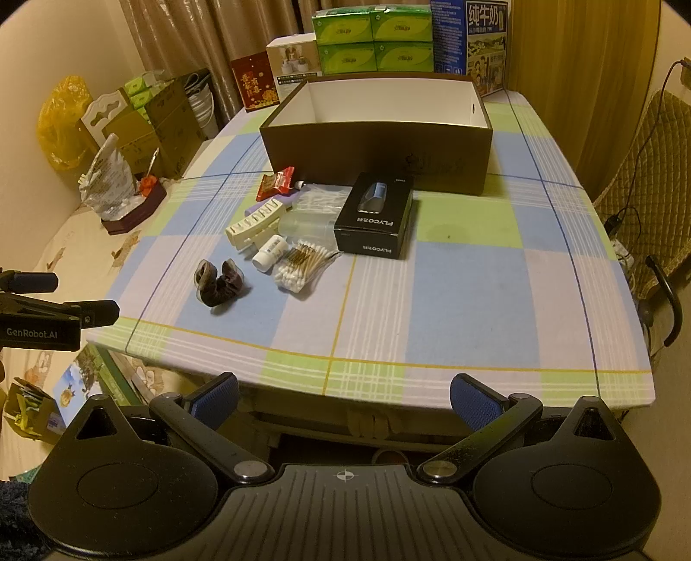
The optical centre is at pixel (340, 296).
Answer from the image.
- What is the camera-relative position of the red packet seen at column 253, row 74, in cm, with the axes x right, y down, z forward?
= (-23.2, -57.3, 65.6)
